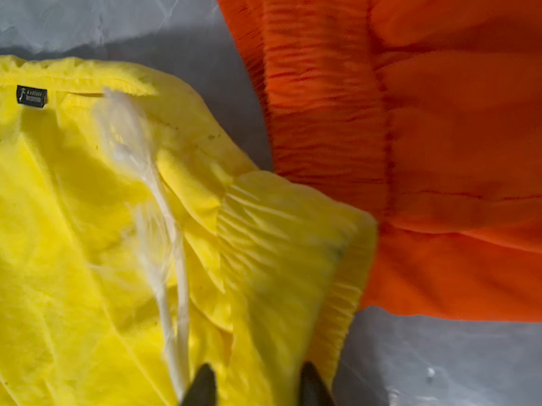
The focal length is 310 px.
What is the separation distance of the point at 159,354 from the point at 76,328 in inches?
3.44

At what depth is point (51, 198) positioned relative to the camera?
0.222 meters

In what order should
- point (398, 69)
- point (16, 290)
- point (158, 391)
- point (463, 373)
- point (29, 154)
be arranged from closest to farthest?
point (398, 69)
point (463, 373)
point (158, 391)
point (29, 154)
point (16, 290)

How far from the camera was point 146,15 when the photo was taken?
0.205m

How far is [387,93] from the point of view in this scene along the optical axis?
127 mm

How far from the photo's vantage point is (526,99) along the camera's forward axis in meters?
0.115

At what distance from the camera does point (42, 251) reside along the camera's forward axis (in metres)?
0.241

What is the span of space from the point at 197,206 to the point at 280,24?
3.28 inches

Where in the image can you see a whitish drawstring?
[169,246]

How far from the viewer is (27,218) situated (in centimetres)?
24.6

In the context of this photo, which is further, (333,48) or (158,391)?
(158,391)

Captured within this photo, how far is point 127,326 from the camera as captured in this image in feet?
0.638

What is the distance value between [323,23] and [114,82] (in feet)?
0.428

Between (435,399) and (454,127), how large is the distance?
0.130m

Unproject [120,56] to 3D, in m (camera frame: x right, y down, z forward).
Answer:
(-0.108, -0.099, 0.214)

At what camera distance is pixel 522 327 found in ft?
0.493

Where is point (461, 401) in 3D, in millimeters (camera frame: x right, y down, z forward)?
(94, 93, 160)

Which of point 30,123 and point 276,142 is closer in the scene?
point 276,142
